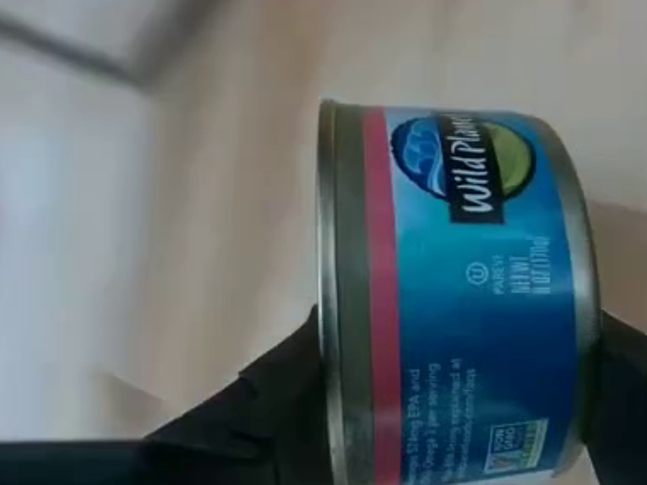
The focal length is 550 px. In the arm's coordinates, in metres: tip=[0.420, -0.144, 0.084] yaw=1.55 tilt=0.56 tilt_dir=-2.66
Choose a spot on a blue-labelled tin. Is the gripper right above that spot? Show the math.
Blue-labelled tin: at (455, 310)
Where the gripper would land: (456, 335)
Error right in the picture ≈ 0.006 m
Error up in the picture ≈ 0.005 m
Picture right, in the arm's axes = (cos(yaw), sin(yaw)) = (cos(1.55), sin(1.55)) = (0.021, 1.000)
Picture up, in the arm's axes = (-sin(yaw), cos(yaw)) = (-1.000, 0.021)
Move = error right × picture right + error up × picture up = 0.006 × (0.021, 1.000) + 0.005 × (-1.000, 0.021) = (-0.005, 0.006) m
Goal = tip + move = (0.420, -0.144) + (-0.005, 0.006) = (0.415, -0.138) m
Distance to move = √((-0.005)² + 0.006²) = 0.008 m
Lined up (within 0.02 m)? 0.008 < 0.02, so yes
